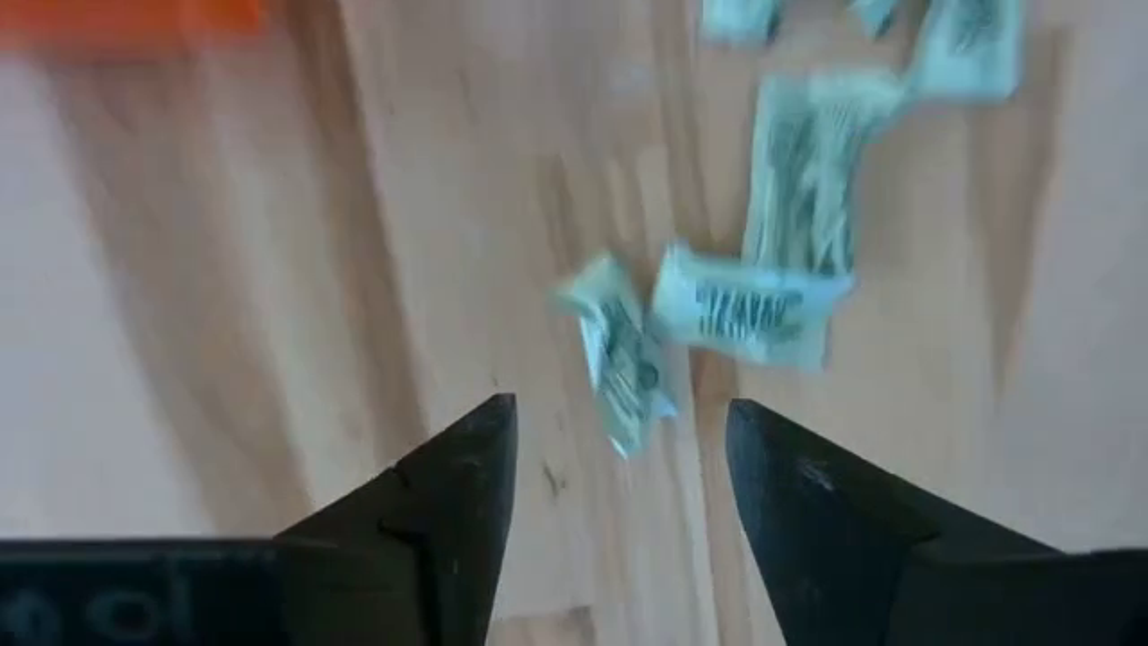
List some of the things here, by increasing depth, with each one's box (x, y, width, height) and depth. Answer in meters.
- green candy wrapper: [909, 0, 115, 100], 0.172 m
- green candy wrapper: [651, 242, 201, 128], 0.180 m
- green candy wrapper: [558, 255, 118, 203], 0.184 m

